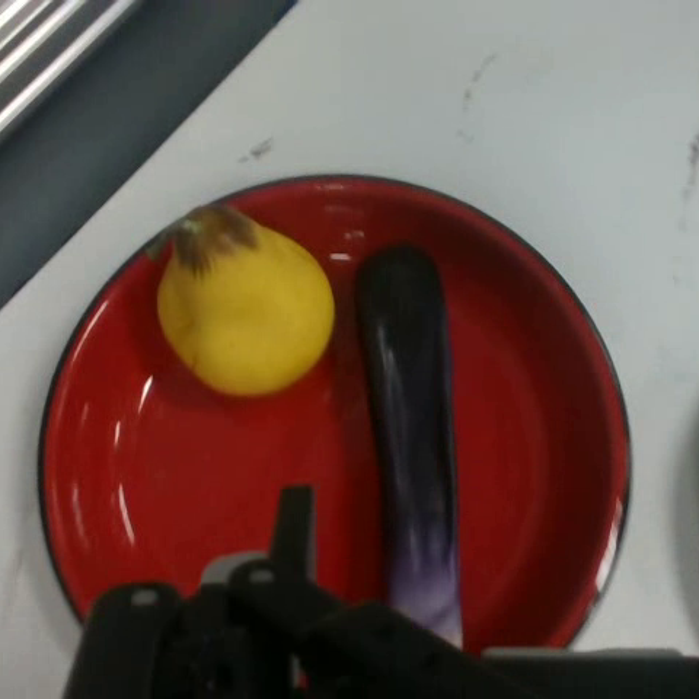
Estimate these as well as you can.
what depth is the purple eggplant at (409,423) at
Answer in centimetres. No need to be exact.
37 centimeters
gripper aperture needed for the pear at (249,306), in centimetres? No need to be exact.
8 centimeters
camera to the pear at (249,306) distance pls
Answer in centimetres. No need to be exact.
36 centimeters
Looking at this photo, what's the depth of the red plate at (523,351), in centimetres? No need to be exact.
39 centimeters
